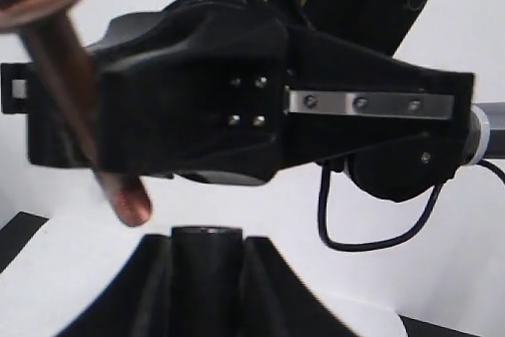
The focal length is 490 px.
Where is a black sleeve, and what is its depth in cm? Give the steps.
Location: (205, 312)
Edges: (169, 305), (239, 307)
Size in pixels = sqrt((239 - 169)**2 + (307 - 305)**2) = 70 px
True size ~ 1.5 cm
Depth = focal length * true size / size in pixels = 490 * 1.5 / 70 = 10.5 cm
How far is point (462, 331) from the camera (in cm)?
75.7
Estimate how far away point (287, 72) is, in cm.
14.0
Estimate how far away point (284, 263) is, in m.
0.102
